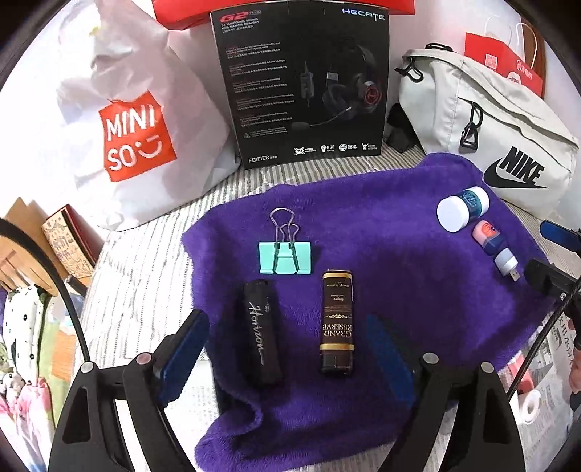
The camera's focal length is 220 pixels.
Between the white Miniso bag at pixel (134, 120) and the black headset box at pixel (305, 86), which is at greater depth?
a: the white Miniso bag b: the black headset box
b: the black headset box
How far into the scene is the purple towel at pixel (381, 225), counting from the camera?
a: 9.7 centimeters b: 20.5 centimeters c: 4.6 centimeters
b: 20.5 centimeters
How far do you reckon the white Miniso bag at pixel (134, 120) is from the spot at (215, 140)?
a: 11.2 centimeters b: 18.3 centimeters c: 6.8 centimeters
a: 11.2 centimeters
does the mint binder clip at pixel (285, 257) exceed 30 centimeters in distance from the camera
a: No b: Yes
a: No
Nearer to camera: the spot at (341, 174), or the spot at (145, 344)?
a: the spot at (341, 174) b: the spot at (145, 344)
b: the spot at (145, 344)
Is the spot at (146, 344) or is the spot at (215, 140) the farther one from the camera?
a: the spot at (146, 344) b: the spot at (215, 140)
b: the spot at (215, 140)
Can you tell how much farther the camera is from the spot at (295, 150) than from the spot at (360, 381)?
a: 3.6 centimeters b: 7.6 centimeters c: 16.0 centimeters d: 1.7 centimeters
c: 16.0 centimeters
